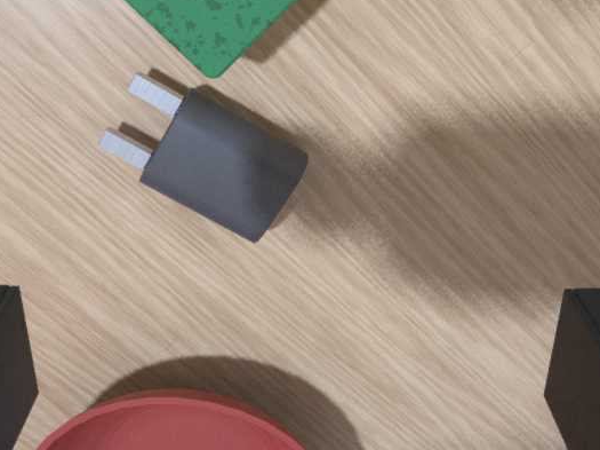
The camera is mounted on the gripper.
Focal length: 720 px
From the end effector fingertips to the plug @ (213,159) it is 4.4 in.
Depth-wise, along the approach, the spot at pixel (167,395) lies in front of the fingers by 3.8 in.
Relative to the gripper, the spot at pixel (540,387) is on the right.
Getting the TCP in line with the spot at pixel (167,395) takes 1.8 in left and 3.9 in down.
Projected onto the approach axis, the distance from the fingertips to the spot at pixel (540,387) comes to 4.8 in.
